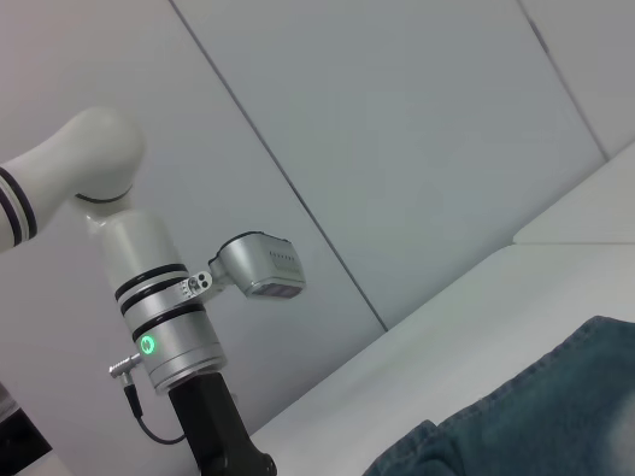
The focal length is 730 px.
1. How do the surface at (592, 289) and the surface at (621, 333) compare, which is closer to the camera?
The surface at (621, 333).
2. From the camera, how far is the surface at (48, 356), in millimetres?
822mm.
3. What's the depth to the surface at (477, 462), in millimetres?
541mm.
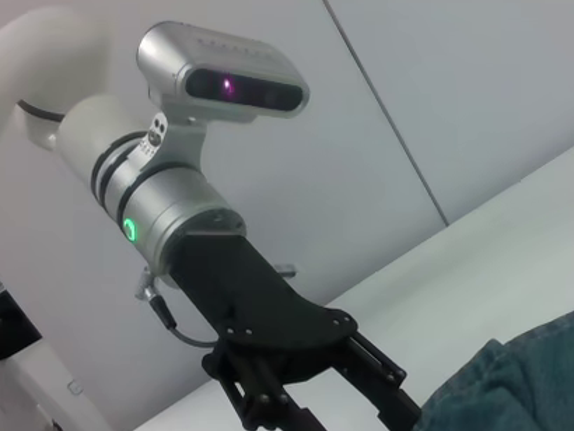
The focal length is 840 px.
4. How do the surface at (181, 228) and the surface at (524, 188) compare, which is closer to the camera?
The surface at (181, 228).
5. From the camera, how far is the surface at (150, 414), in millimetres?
848mm.
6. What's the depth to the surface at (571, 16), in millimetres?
858mm.
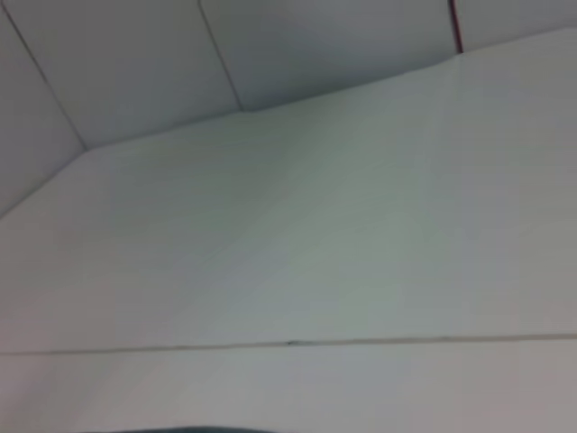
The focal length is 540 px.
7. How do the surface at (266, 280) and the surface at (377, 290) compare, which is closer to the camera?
The surface at (377, 290).
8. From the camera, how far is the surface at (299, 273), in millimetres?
507mm.
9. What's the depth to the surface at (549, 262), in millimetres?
404mm.
